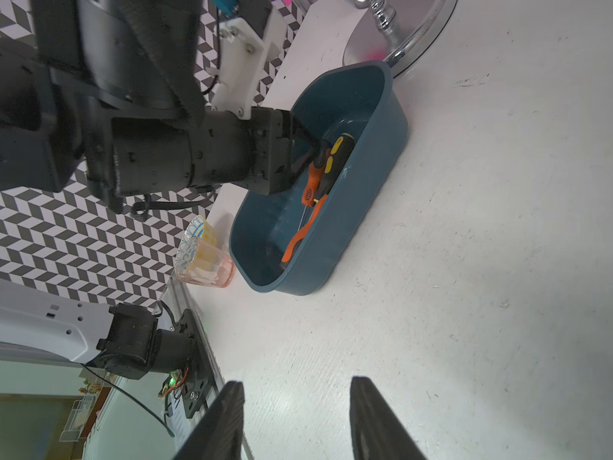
To bring the tool in line with the teal storage box at [349, 101], nudge it right.
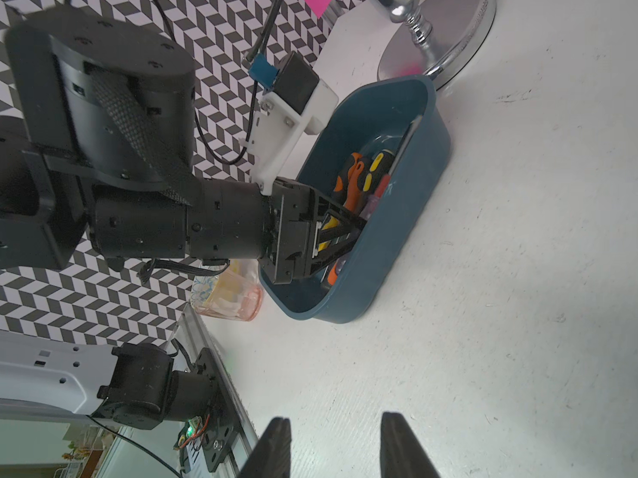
To bring the tool in line with the dark teal storage box at [371, 117], nudge it right.
